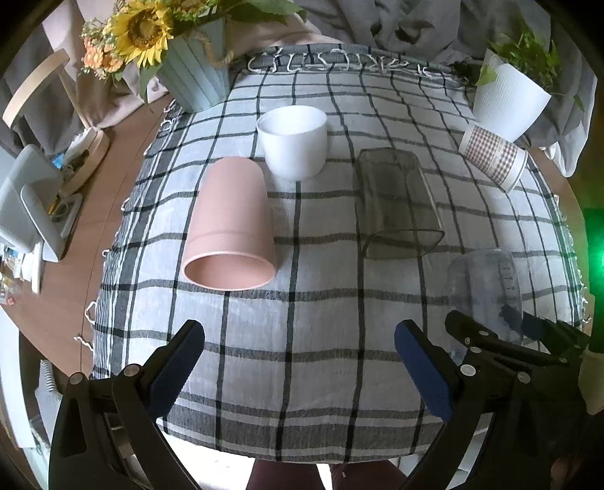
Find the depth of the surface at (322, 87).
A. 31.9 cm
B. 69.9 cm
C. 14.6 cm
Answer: A
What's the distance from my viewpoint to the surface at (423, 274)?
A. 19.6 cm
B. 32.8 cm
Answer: A
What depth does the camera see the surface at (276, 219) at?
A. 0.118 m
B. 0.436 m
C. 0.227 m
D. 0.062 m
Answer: C
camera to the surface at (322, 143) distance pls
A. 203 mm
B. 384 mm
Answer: A
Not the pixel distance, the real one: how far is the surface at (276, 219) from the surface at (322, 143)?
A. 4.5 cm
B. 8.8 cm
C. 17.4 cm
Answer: B
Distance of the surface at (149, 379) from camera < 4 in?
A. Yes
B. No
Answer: A
